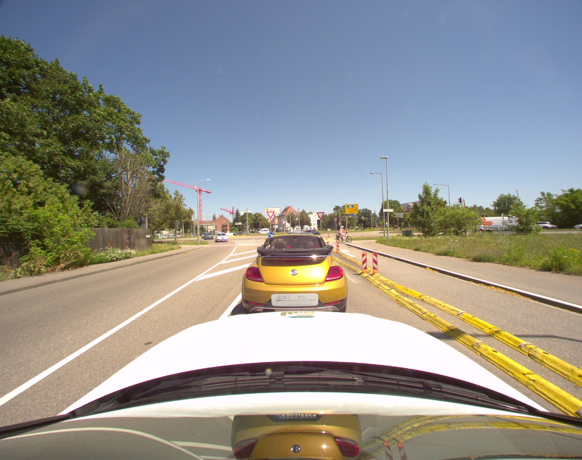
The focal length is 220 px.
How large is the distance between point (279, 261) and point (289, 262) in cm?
17

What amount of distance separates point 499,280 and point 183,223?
1548 inches

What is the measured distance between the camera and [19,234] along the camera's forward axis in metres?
8.98

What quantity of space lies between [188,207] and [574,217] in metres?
76.9

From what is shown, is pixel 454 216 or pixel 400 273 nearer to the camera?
pixel 400 273

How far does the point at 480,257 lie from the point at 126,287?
41.0 feet

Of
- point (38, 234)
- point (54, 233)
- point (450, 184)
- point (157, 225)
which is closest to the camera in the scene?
point (38, 234)

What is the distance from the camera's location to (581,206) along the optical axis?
41957 millimetres

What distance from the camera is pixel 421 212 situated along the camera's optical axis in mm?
23531

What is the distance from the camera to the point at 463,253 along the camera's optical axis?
9.86 m

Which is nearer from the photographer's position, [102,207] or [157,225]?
[102,207]

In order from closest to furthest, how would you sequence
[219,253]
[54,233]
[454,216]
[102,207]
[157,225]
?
1. [54,233]
2. [219,253]
3. [102,207]
4. [454,216]
5. [157,225]

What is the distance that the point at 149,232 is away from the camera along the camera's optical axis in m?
18.2

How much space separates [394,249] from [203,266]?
37.5ft

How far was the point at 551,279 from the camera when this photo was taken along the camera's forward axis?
18.2 ft

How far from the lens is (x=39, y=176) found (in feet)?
36.9

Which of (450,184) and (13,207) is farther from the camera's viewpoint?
(450,184)

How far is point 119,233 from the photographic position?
14.9m

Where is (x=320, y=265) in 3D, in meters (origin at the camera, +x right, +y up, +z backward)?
(0.40, -0.58, -3.47)

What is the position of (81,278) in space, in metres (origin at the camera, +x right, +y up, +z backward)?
(-8.38, -1.93, -8.55)

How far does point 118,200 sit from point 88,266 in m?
9.38

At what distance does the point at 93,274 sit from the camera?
940cm

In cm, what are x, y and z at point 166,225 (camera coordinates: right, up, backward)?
(-2398, 54, -4061)
